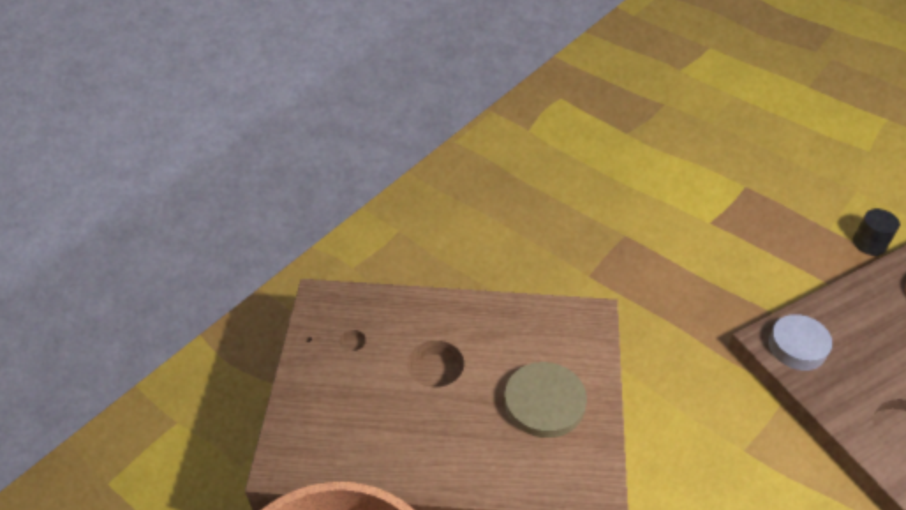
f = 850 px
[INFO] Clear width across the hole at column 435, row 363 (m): 0.032 m
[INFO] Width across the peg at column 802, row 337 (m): 0.035 m
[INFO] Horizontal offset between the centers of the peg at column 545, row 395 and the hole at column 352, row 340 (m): 0.113 m
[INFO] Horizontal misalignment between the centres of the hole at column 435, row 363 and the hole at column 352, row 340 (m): 0.049 m
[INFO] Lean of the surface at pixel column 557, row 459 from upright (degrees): 90°
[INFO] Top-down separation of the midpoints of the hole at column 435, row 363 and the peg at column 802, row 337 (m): 0.224 m
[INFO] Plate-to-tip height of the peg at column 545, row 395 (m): 0.007 m
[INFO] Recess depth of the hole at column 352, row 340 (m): 0.006 m
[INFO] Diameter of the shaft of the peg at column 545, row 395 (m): 0.043 m
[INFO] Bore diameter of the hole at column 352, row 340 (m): 0.015 m
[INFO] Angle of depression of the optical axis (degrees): 47°
